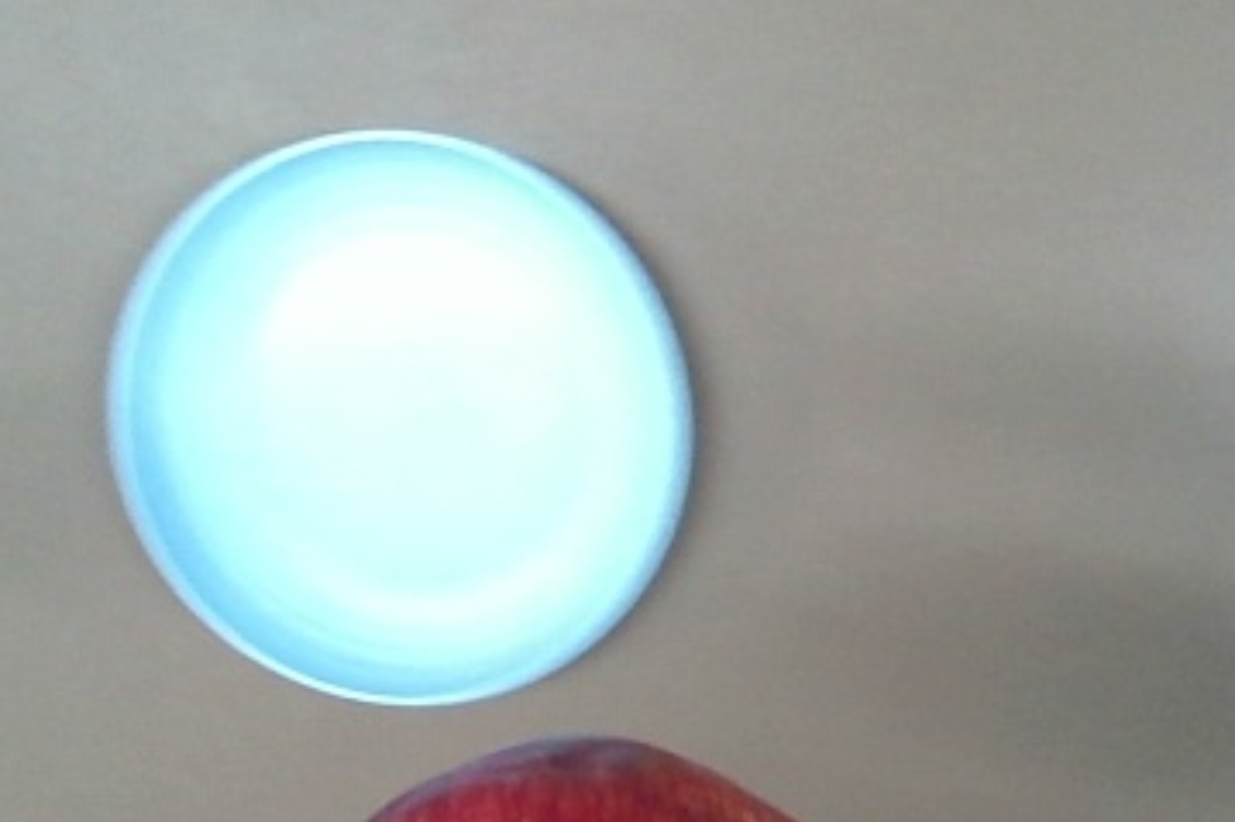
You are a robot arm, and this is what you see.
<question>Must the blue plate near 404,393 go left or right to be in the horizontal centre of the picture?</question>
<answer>Right.</answer>
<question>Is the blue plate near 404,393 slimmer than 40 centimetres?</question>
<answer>Yep.</answer>
